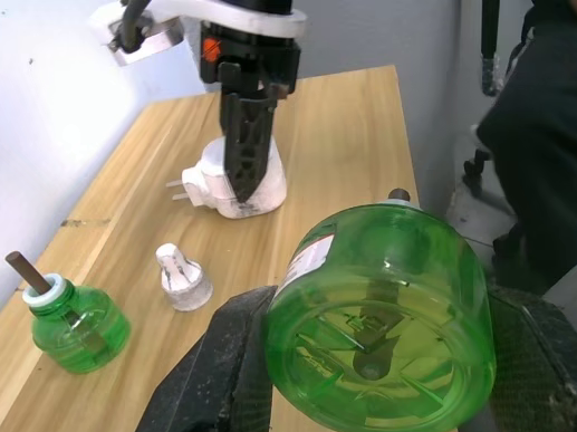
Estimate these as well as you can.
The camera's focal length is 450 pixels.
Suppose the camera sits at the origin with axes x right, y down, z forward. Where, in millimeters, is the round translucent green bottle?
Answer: (8, 13, 79)
